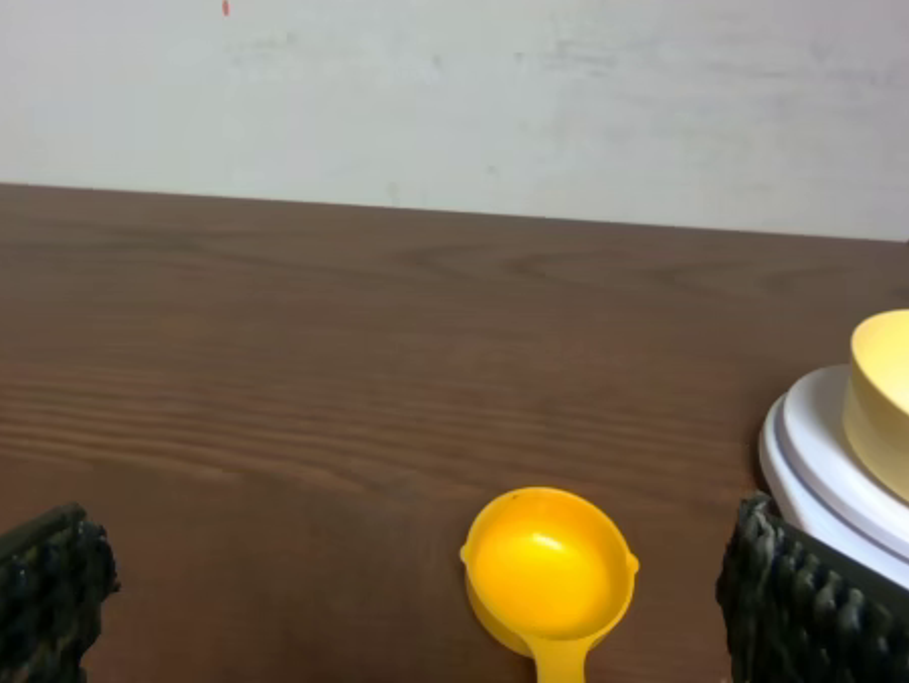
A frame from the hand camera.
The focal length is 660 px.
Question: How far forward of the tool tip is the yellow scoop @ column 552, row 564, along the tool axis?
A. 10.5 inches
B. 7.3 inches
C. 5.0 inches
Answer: C

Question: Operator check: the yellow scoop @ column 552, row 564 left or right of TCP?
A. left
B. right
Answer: B

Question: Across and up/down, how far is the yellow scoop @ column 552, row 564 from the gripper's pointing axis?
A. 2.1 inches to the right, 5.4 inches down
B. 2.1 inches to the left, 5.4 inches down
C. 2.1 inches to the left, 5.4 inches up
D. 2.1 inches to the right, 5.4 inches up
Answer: A

